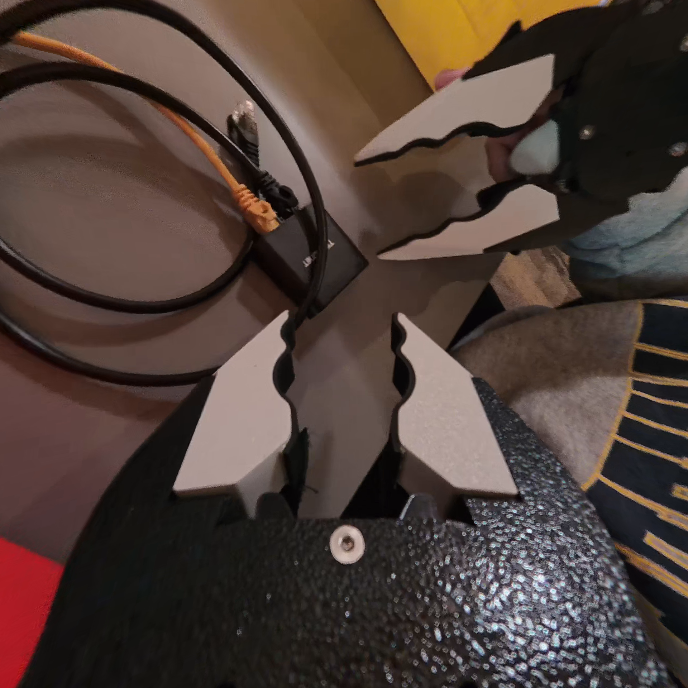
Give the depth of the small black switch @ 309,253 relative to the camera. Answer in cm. about 16.6 cm
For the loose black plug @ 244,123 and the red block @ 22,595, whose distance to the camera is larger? the loose black plug
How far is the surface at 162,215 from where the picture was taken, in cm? about 15.4 cm
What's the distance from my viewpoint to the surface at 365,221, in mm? about 211 mm
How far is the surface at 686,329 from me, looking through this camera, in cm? about 22.7 cm
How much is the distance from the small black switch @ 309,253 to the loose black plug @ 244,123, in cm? about 8.6 cm
